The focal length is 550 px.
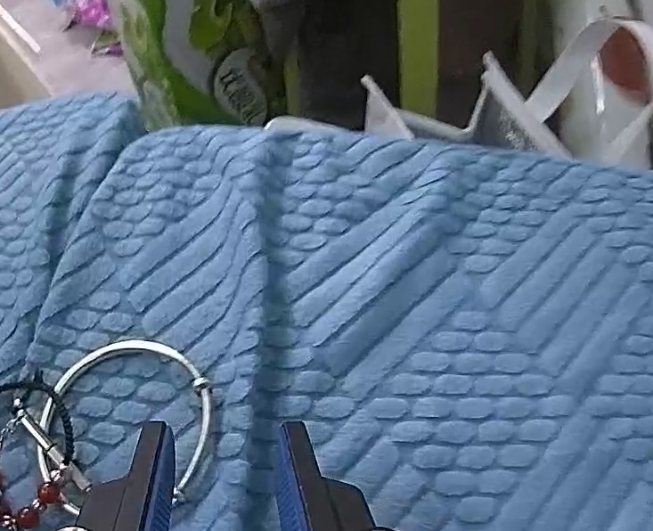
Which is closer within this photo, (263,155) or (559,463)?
(559,463)

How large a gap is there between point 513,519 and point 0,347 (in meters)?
0.197

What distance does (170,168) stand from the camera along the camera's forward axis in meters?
0.233

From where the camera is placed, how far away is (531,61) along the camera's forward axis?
61.9cm

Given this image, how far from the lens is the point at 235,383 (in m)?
0.176

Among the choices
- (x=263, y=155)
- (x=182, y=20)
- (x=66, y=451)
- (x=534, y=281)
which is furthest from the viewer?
(x=182, y=20)

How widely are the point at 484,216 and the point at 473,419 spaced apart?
0.086 m

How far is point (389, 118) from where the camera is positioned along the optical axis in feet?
1.409

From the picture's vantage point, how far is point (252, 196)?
0.713ft

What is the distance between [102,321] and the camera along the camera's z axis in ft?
0.626

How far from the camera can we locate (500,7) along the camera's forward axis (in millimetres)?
555

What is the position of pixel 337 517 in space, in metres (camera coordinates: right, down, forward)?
(0.003, 0.042, 0.086)

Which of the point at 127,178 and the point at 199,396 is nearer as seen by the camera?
the point at 199,396

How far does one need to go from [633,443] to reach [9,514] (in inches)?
8.41

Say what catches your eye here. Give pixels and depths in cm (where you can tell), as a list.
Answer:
- red bead bracelet (12, 505)
- blue textured cover (534, 371): 17.9 cm
- cord bracelet (21, 403)
- bangle (204, 407)
- green carton (195, 23): 60.6 cm

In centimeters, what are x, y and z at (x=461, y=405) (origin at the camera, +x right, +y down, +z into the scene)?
(4.5, 4.5, 17.3)

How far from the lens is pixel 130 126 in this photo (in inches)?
10.33

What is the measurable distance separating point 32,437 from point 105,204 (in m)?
0.106
